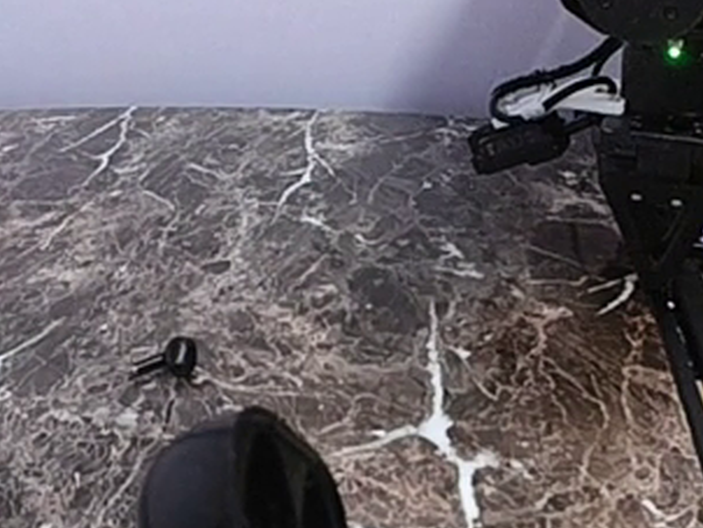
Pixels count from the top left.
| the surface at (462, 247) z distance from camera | 466 millimeters |
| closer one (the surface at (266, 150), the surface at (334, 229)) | the surface at (334, 229) |
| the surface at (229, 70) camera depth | 773 millimeters |
